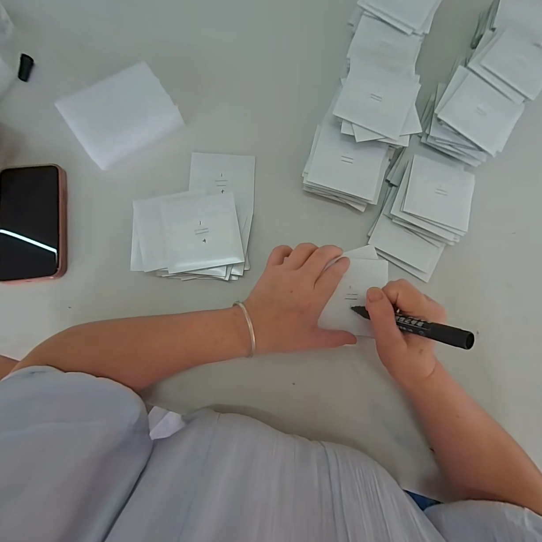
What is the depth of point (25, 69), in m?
0.36
